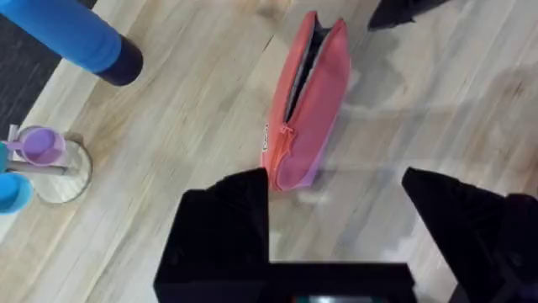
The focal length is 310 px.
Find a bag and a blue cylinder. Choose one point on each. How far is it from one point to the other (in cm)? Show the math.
Bag: pixel (314, 76), depth ≈ 35.7 cm
Blue cylinder: pixel (59, 21), depth ≈ 35.4 cm
Gap across the image ≈ 30.3 cm
Depth gap = 35.7 - 35.4 = 0.3 cm
Straight-line distance = √(gap across the image² + depth gap²) = √(30.3² + 0.3²) = 30.3 cm
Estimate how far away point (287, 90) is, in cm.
35.6
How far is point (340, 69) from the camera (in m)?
0.39
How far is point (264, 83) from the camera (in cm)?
46.1
